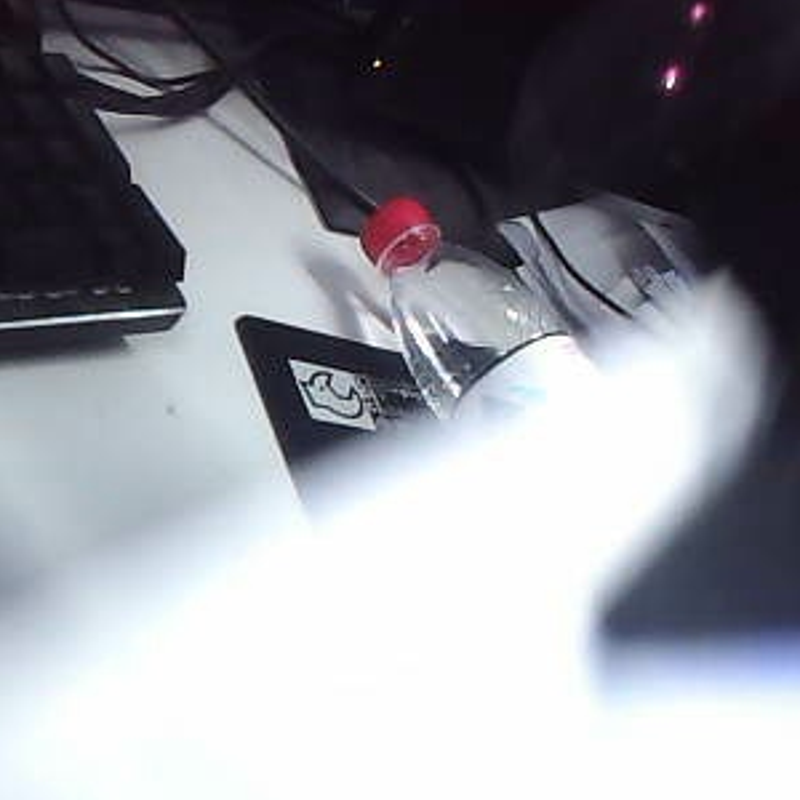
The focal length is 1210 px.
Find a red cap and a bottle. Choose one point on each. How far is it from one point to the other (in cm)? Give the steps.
Red cap: pixel (401, 230), depth ≈ 50.6 cm
Bottle: pixel (460, 305), depth ≈ 53.9 cm
Offset across the image ≈ 3.7 cm
Depth offset = 53.9 - 50.6 = 3.3 cm
Total distance = √(offset across the image² + depth offset²) = √(3.7² + 3.3²) = 5.0 cm
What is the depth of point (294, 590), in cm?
39.8
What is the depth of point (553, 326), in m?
0.59
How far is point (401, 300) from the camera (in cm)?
51.6
